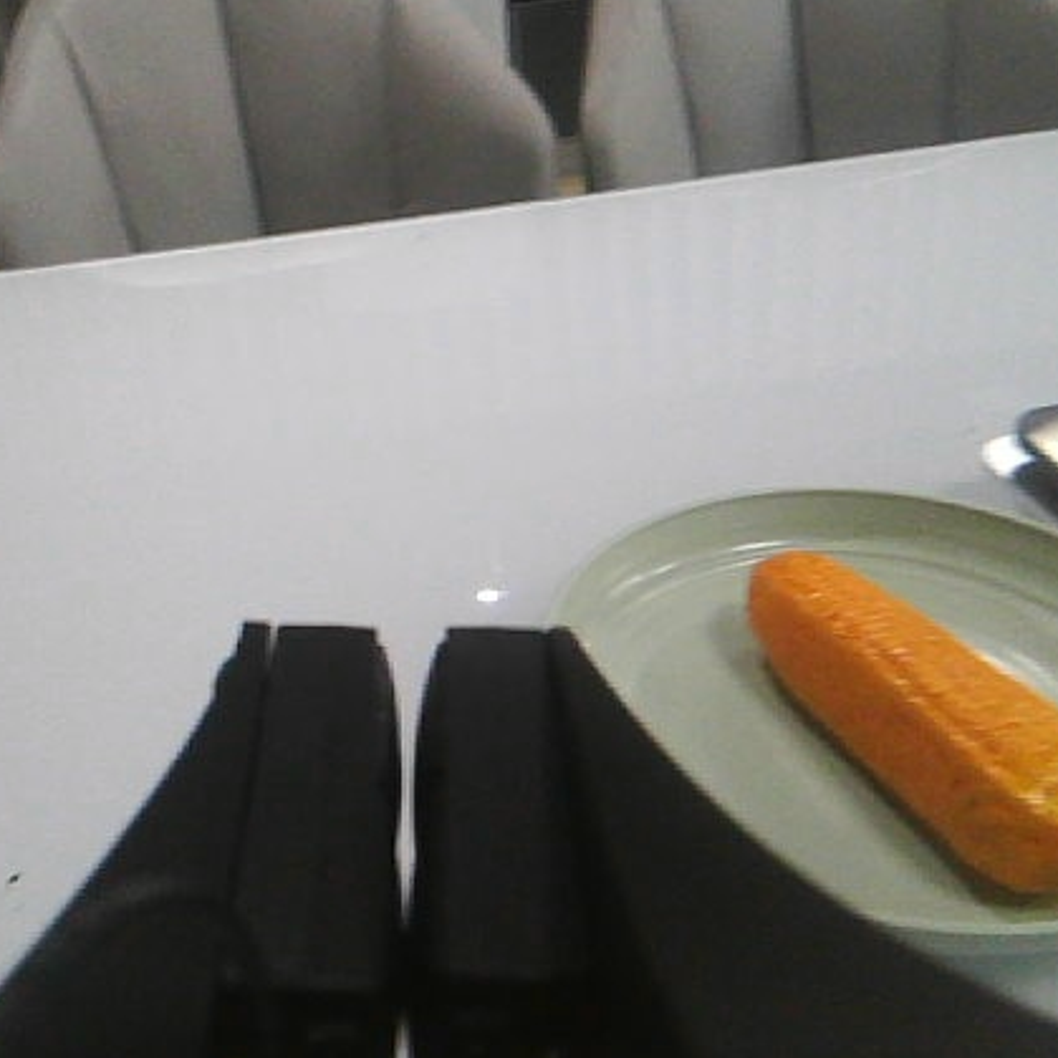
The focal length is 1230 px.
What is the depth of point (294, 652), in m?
0.105
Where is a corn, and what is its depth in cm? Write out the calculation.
Location: (968, 746)
Edge pixels: (876, 776), (986, 661)
Span in pixels = √((986 − 876)² + (776 − 661)²) = 159 px
Physical span ≈ 4.3 cm
Depth = focal length × physical span ÷ span in pixels = 1230 × 4.3 ÷ 159 = 33.3 cm
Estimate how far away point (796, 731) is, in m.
0.367
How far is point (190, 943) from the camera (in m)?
0.071
